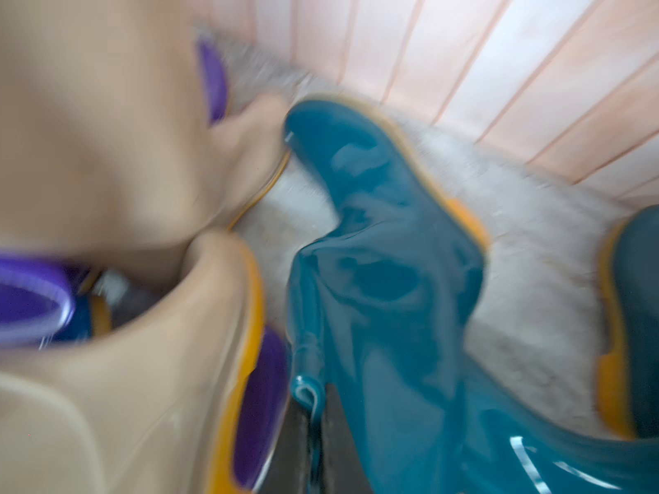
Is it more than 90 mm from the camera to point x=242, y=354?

yep

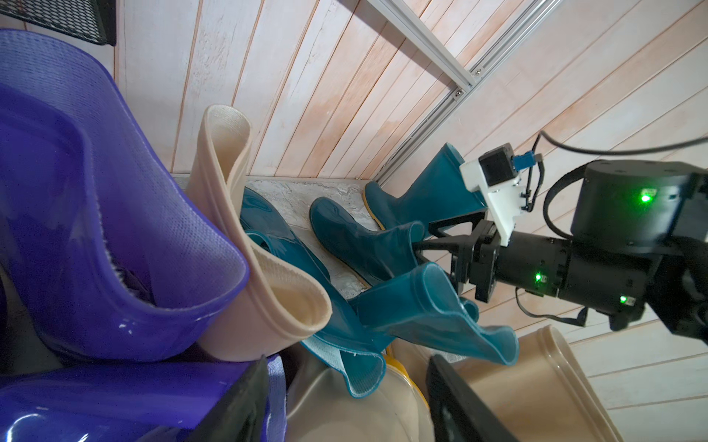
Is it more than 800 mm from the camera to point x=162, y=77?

nope

